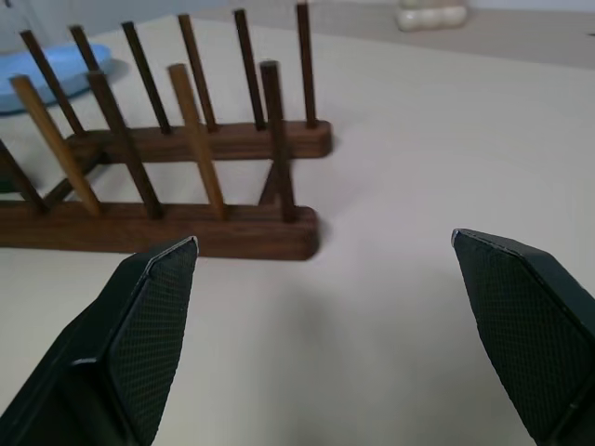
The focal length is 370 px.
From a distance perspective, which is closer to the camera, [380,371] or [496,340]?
[496,340]

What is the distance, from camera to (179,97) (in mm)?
157

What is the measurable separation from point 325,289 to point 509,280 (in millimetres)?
109

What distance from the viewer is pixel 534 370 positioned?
68 mm

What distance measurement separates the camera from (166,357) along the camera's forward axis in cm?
7.7

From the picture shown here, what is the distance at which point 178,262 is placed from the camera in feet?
0.287

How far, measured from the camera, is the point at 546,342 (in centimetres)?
6.5

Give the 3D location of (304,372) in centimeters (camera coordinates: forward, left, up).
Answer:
(14.8, -0.5, -6.0)

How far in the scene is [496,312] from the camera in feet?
0.264

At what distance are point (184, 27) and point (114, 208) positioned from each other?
0.129m

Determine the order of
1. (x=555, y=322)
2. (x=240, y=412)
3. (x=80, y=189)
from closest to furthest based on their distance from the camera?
1. (x=555, y=322)
2. (x=240, y=412)
3. (x=80, y=189)

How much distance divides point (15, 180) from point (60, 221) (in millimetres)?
34

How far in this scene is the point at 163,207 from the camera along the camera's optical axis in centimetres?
21.2

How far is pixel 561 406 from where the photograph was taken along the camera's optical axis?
0.201 ft

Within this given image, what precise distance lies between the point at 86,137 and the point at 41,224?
11.7cm

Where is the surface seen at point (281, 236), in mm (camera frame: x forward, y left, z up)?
(185, 6, -7)

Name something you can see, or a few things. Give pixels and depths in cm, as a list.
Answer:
- rack [168, 222]: 20.4 cm

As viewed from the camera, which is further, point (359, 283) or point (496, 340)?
point (359, 283)
